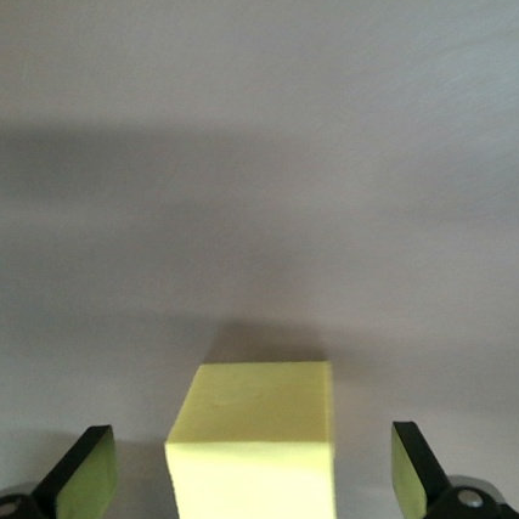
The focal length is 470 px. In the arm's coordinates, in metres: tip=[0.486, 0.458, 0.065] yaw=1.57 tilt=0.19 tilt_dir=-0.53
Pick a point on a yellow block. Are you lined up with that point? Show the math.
Yellow block: pixel (259, 452)
Where the gripper would land: (253, 432)
Gap right in the picture ≈ 0.003 m
Gap up in the picture ≈ -0.003 m
Picture right, in the arm's axes = (cos(yaw), sin(yaw)) = (cos(1.57), sin(1.57)) = (0.001, 1.000)
Picture up, in the arm's axes = (-sin(yaw), cos(yaw)) = (-1.000, 0.001)
Move = gap right * picture right + gap up * picture up = 0.003 * (0.001, 1.000) + (-0.003) * (-1.000, 0.001) = (0.003, 0.003) m
New position = tip + move = (0.486, 0.458) + (0.003, 0.003) = (0.489, 0.461) m
Distance to move = sqrt(0.003^2 + 0.003^2) = 0.004 m
Lined up (within 0.02 m)? 0.004 < 0.02, so yes
